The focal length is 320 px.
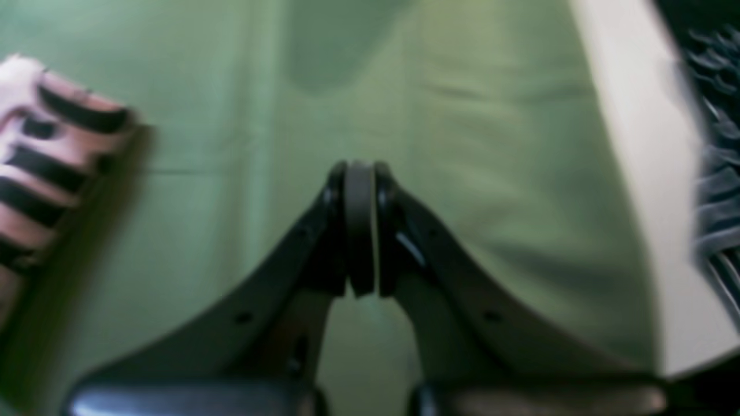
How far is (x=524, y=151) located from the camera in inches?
10.25

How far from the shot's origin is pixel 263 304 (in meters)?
0.060

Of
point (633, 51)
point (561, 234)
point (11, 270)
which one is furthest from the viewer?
point (633, 51)

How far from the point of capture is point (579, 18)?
0.314 m

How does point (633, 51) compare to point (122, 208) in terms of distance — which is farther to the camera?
point (633, 51)

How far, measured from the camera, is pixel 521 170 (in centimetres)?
25.4

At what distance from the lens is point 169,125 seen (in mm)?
226

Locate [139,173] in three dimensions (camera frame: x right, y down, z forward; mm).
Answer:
(-154, -23, 210)

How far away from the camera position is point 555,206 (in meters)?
0.248

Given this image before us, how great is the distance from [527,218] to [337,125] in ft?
0.531

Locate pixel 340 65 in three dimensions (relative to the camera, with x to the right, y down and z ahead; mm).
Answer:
(-25, -119, 263)

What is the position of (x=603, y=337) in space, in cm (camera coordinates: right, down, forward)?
(16.3, 9.0, 22.0)

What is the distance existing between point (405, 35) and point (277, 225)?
203mm

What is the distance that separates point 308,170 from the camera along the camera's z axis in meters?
0.230

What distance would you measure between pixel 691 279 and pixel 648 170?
9.4 cm

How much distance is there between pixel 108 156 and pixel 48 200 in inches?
1.59

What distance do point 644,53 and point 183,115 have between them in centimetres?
43.0

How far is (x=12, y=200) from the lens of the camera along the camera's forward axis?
0.563ft

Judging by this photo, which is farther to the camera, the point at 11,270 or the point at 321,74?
the point at 321,74

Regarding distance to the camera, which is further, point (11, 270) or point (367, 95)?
point (367, 95)

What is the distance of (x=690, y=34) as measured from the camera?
1.053 ft

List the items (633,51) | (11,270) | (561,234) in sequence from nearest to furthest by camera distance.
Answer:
(11,270), (561,234), (633,51)

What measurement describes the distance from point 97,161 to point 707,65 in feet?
1.739
